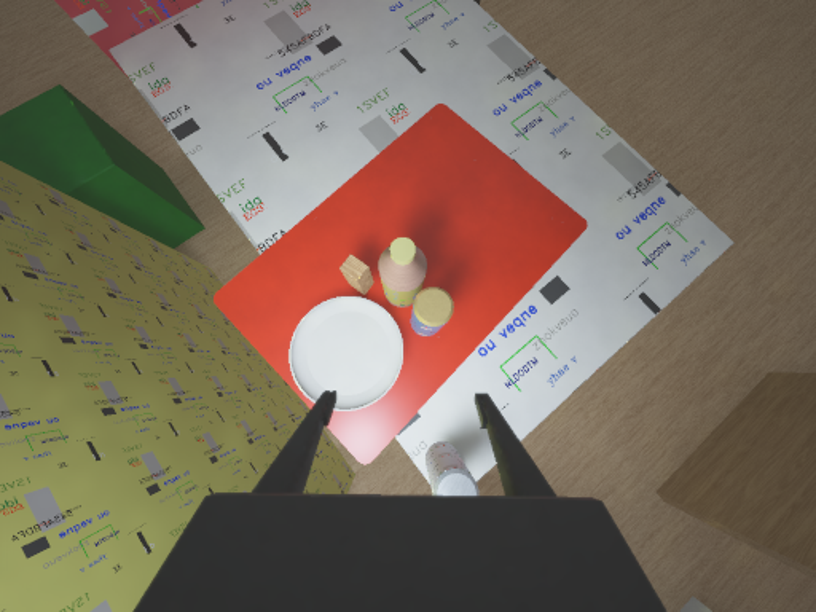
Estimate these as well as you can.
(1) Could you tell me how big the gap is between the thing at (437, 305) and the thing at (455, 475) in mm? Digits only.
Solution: 168
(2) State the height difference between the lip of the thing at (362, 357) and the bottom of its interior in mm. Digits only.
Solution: 19
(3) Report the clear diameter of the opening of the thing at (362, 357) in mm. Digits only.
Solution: 179
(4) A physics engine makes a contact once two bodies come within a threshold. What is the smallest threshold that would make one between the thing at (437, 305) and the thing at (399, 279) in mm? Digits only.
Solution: 11
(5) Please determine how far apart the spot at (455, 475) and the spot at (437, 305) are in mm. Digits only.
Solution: 202
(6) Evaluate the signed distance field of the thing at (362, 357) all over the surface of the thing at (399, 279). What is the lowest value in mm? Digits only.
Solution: 18
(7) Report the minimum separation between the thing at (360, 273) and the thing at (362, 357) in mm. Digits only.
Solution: 10
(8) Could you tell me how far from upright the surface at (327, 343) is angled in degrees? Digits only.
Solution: 90
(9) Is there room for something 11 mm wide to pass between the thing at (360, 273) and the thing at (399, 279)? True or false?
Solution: true
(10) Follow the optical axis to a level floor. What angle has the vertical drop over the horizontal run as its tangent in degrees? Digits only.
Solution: 78
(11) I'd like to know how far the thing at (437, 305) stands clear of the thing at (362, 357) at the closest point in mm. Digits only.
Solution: 23
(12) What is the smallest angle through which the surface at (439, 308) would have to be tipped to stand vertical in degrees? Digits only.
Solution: 90
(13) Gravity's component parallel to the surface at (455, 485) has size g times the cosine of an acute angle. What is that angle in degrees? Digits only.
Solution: 90
